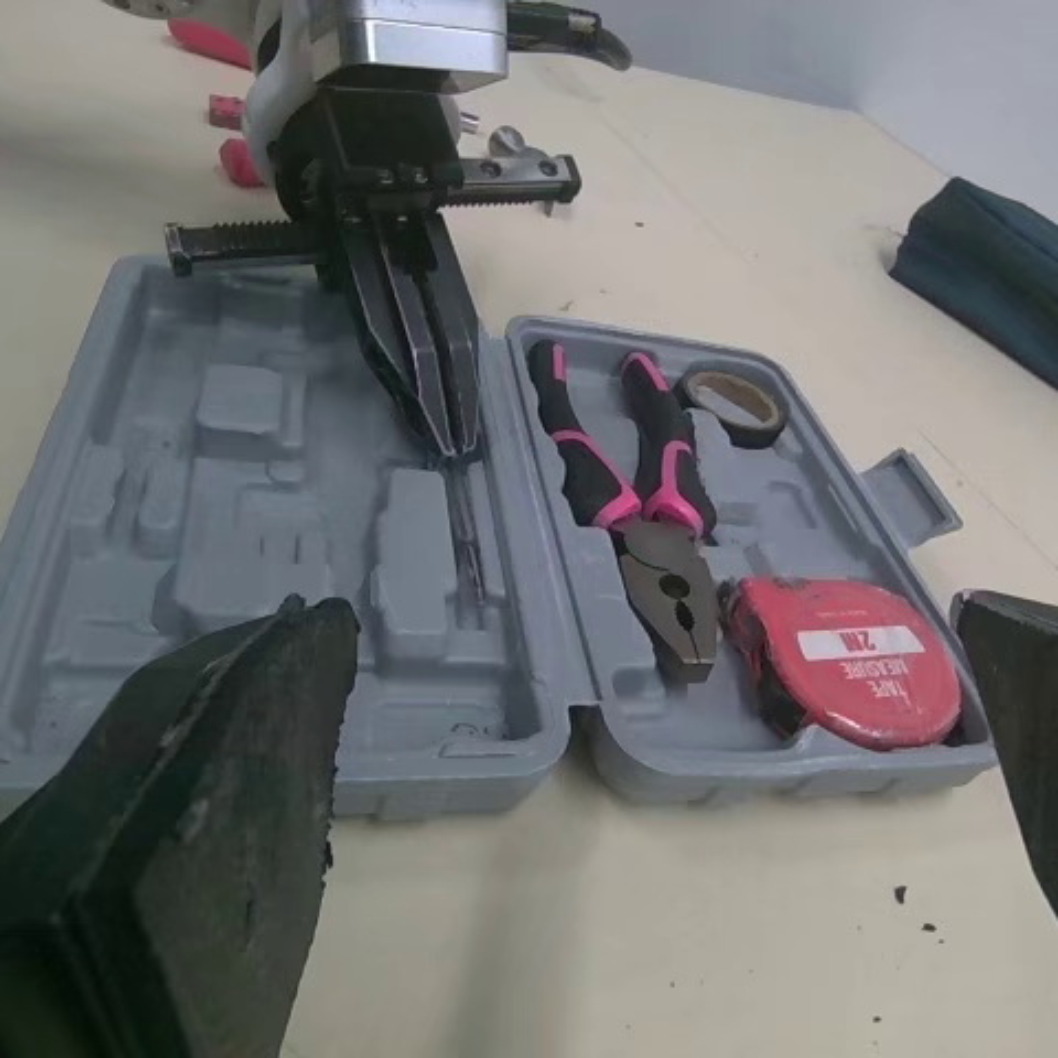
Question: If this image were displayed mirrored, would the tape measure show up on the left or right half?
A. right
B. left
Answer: B

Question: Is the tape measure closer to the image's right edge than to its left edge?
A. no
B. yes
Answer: B

